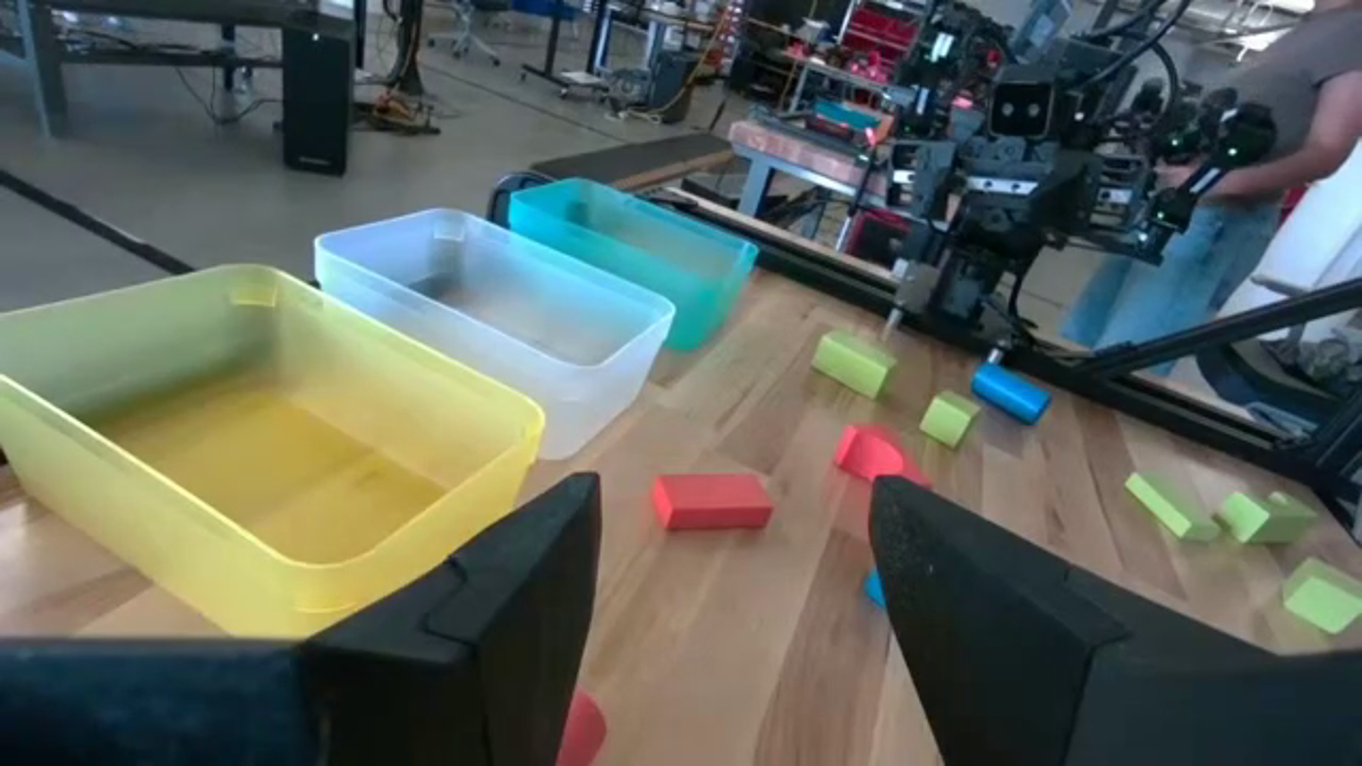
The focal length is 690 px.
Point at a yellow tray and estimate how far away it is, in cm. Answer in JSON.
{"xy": [271, 450], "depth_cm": 32.0}
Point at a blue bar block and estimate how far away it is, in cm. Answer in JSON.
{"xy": [994, 386], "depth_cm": 59.7}
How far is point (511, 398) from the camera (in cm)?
29.6
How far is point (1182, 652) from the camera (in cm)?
5.7
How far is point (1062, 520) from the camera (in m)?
0.465
